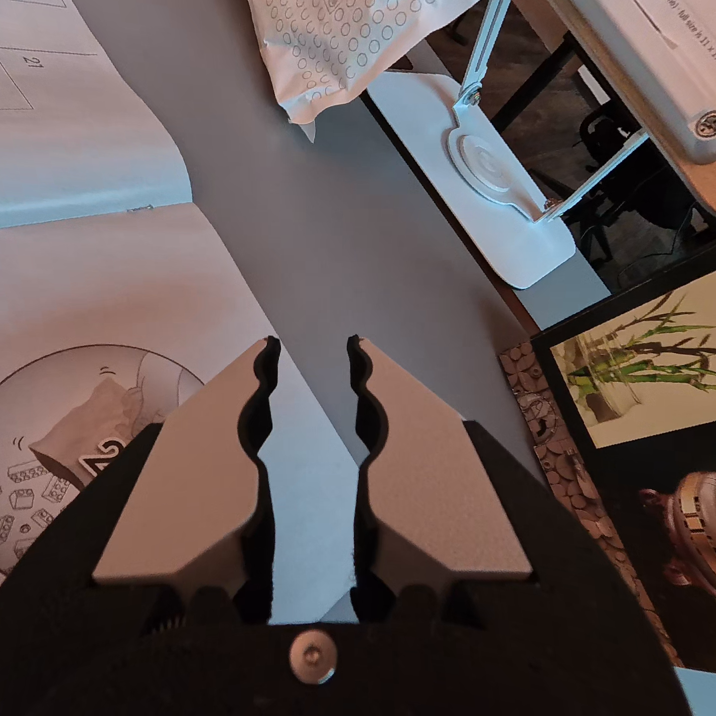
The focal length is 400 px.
**Estimate the camera's range to the open instruction booklet seen at (21, 284).
[A] 5.7 in
[B] 3.2 in
[C] 1.8 in**
[A] 5.7 in

**Looking at this photo, what's the depth of pixel (549, 418)?
[A] 10.4 in
[B] 7.1 in**
[A] 10.4 in

**Please determine whether pixel (47, 302) is closer to the camera than pixel (636, 381).
[A] Yes
[B] No**
[A] Yes

**How far apart, point to point, are the open instruction booklet seen at (21, 284) and pixel (47, 302)?**
0.4 in

**What's the camera's distance to pixel (252, 12)?
[A] 80.8 in
[B] 21.2 in
[C] 41.4 in
[D] 10.9 in**
[D] 10.9 in

**How far back from the lens is pixel (48, 187)?
[A] 6.4 in
[B] 3.2 in
[C] 26.1 in
[D] 12.9 in**
[A] 6.4 in

**So how far away from us is pixel (159, 279) in this picture?
[A] 27.8 in
[B] 11.0 in
[C] 17.5 in
[D] 6.9 in**
[D] 6.9 in

